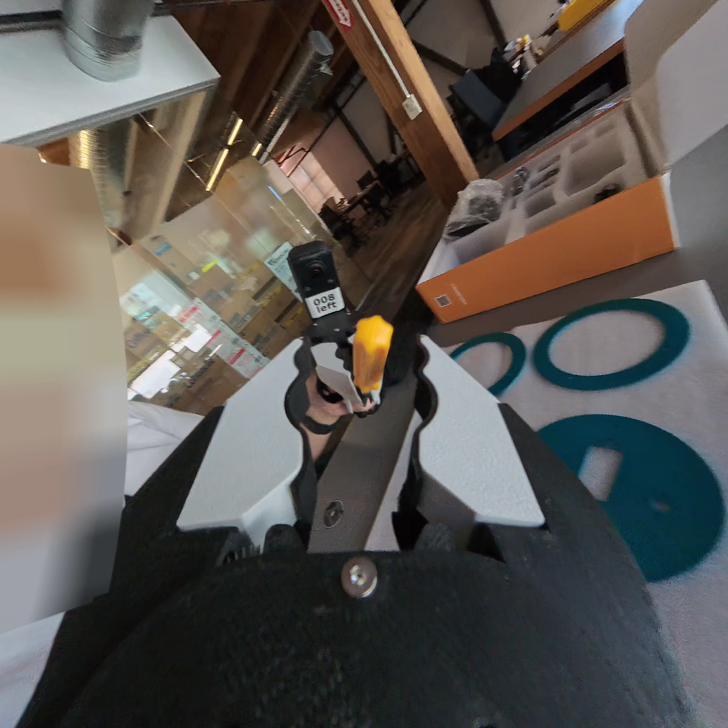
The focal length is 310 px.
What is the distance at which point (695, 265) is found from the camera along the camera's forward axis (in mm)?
292

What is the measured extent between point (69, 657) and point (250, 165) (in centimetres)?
399.0

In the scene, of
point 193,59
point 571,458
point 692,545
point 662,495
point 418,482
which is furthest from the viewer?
point 193,59

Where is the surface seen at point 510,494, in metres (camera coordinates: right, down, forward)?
(0.032, 0.029, 0.067)

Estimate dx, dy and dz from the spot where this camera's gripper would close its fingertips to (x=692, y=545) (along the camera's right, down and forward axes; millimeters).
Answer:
(183, 114, 16)

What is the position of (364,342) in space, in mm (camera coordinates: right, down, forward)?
(0, -10, 147)

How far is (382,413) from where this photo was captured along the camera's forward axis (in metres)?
0.46

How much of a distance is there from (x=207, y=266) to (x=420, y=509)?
306.6 centimetres

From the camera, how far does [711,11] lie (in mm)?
213

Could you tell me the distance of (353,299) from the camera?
3526mm

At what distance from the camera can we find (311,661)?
1.63 inches

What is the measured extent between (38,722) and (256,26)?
5496 millimetres

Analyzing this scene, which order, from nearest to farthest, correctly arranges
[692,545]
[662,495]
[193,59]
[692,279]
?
[692,545], [662,495], [692,279], [193,59]

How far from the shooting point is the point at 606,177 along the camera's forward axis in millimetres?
362

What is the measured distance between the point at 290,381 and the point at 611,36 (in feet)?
5.39

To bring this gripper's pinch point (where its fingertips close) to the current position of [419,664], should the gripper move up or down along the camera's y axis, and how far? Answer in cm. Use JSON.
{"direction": "down", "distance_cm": 5.4}

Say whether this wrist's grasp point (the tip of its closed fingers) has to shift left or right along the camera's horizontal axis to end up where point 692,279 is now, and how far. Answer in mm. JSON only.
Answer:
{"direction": "right", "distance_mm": 307}

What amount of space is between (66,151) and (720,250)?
4.28 meters

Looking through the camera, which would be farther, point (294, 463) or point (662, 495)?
point (662, 495)

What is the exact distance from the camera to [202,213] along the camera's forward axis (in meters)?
2.75

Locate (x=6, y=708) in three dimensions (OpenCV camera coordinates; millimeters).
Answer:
(-278, 267, 237)

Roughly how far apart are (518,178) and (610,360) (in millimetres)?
426

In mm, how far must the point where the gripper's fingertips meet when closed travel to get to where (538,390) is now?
236

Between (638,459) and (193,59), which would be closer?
(638,459)

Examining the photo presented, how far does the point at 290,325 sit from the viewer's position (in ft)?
9.50

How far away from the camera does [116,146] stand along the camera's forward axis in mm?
2884

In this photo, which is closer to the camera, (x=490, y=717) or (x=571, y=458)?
(x=490, y=717)
